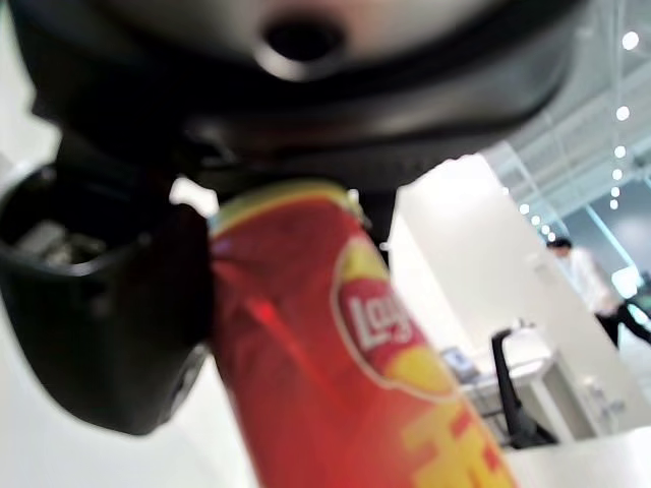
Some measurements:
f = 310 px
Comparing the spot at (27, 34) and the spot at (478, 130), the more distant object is the spot at (478, 130).
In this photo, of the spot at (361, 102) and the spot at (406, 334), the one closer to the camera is the spot at (361, 102).
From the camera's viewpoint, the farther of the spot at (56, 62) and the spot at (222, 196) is the spot at (222, 196).
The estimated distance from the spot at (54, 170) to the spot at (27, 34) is 3.4 cm.
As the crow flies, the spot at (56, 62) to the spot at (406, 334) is 8.7 cm.
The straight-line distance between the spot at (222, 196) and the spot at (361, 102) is 6.1 cm.
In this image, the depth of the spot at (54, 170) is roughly 6.5 cm.
